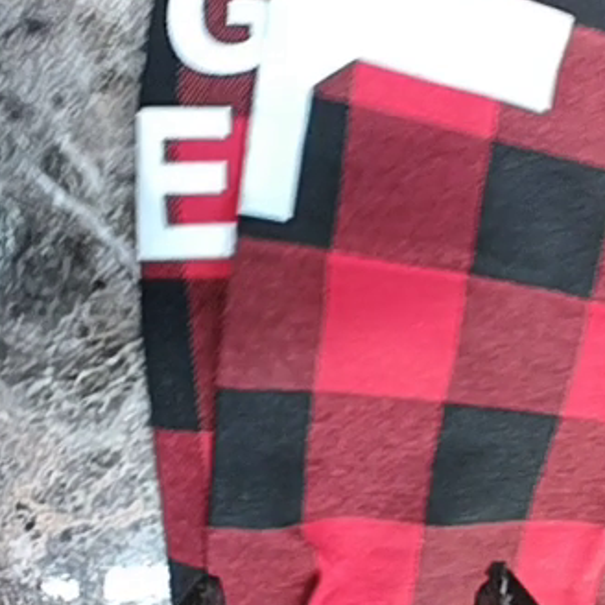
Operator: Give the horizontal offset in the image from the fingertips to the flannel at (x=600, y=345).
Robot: 7.2cm to the right.
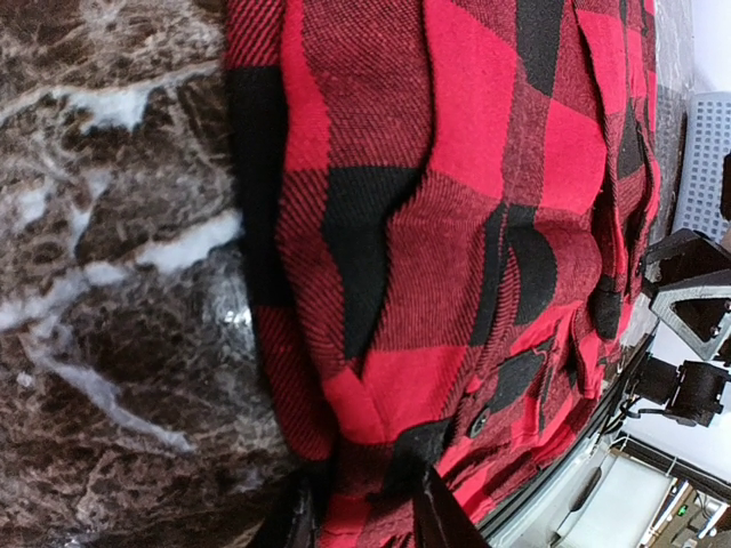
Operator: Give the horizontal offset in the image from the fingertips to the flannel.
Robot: 1.4cm to the right.
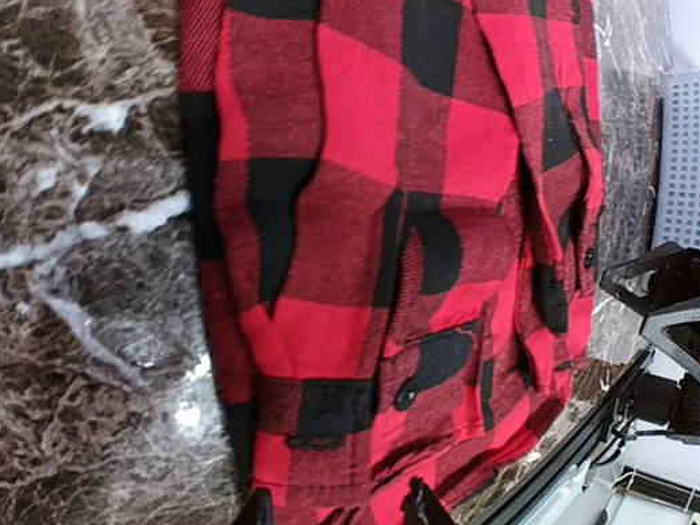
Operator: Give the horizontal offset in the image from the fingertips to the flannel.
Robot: 1.5cm to the right.
